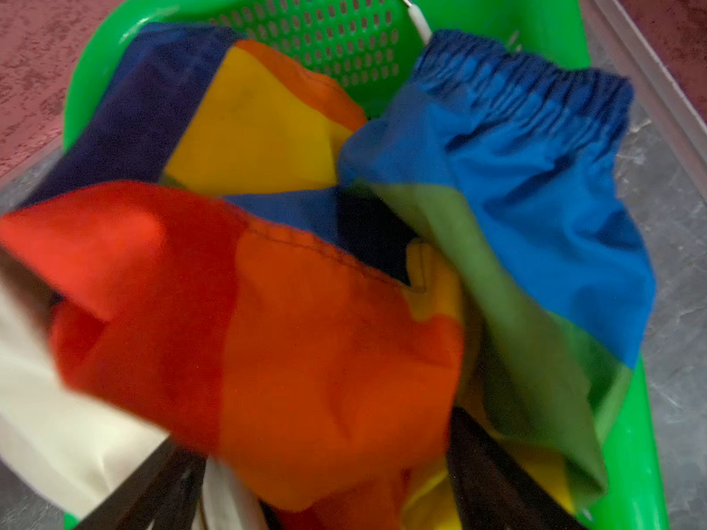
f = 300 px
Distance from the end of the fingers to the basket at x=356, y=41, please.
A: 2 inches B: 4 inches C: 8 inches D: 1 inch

C

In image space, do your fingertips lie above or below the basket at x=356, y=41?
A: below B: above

A

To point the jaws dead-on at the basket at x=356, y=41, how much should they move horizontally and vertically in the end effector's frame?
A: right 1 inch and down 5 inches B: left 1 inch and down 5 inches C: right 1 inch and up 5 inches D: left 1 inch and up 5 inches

C

